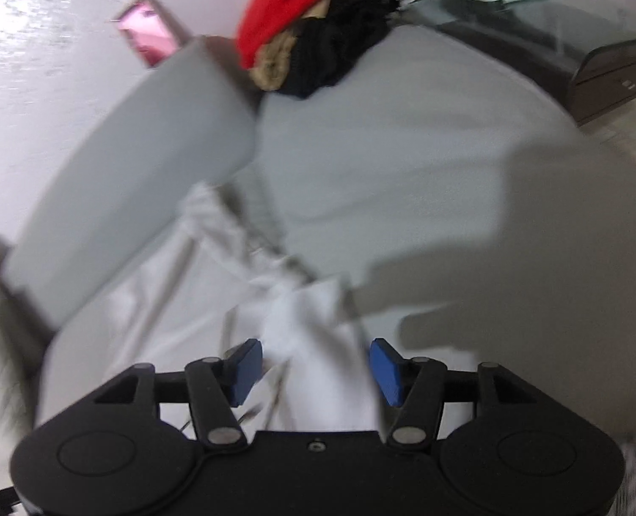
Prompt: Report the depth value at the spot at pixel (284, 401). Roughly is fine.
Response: 231 mm

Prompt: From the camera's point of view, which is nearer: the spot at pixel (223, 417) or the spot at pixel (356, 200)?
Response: The spot at pixel (223, 417)

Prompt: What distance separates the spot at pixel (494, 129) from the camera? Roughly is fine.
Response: 188 mm

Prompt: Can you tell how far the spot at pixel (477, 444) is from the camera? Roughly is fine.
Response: 49 mm

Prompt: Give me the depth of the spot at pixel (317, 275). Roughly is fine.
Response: 284 mm

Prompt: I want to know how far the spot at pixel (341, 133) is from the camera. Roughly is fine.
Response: 304 mm

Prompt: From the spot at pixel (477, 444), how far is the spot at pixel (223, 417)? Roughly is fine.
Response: 54 mm

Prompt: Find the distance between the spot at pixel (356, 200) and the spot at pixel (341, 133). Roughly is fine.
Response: 90 mm

